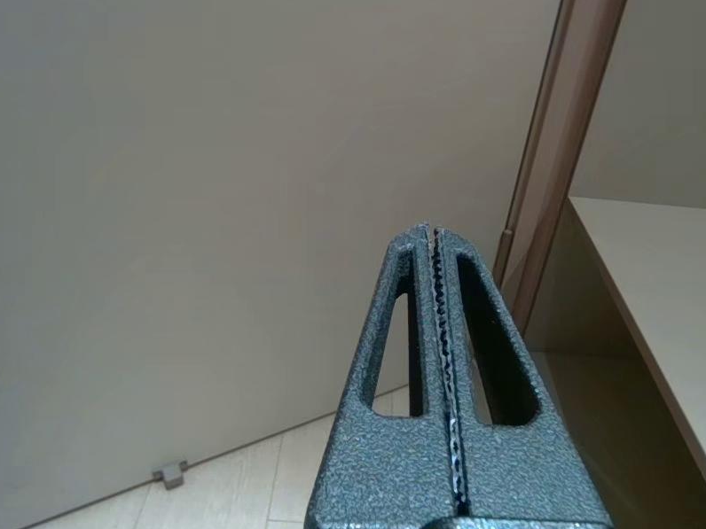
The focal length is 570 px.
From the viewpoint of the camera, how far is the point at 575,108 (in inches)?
31.15

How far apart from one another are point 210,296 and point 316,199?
0.613 ft

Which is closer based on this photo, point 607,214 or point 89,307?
point 89,307

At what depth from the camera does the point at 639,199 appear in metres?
0.85

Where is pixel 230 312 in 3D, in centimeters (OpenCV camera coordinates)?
(-16.6, 6.6, 78.5)

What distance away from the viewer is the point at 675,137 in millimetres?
792

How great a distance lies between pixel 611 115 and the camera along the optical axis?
0.79 metres

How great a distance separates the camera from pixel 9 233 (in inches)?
23.67

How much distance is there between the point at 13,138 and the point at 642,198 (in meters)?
0.82

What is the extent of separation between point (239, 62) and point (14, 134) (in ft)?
0.74

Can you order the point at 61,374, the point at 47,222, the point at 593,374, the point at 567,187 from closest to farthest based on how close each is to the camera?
the point at 47,222
the point at 61,374
the point at 567,187
the point at 593,374

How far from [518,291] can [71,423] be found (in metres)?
0.72

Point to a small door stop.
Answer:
[170, 475]

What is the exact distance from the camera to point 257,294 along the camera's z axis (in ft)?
2.59

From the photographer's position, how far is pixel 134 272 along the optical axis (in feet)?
2.26

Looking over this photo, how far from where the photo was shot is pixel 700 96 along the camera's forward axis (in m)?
0.75

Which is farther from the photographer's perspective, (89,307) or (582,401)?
(582,401)

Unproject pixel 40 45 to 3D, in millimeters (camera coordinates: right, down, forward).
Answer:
(-281, -197, 527)
